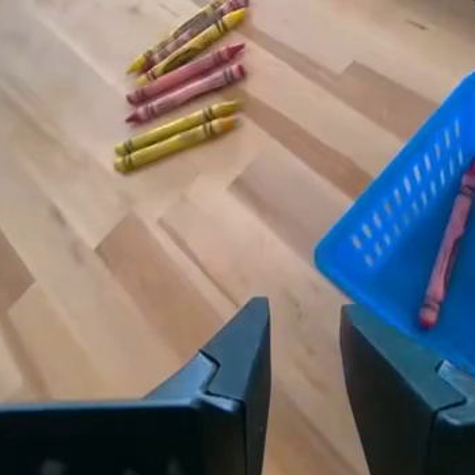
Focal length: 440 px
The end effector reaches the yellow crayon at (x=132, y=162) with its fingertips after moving 11cm left, 0cm up and 21cm forward.
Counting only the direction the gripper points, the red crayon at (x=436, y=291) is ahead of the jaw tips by 10cm.
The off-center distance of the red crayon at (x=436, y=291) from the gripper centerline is 7cm right.
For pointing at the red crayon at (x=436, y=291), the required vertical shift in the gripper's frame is down.
